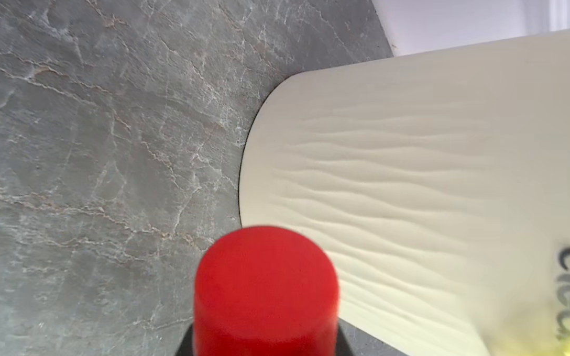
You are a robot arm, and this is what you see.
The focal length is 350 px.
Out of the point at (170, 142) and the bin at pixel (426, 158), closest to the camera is the bin at pixel (426, 158).
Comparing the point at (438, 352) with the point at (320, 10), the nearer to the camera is the point at (438, 352).
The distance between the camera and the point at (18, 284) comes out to 19.5 cm.
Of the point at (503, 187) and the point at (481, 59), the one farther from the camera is the point at (481, 59).
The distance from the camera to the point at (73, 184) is 21.0 cm.
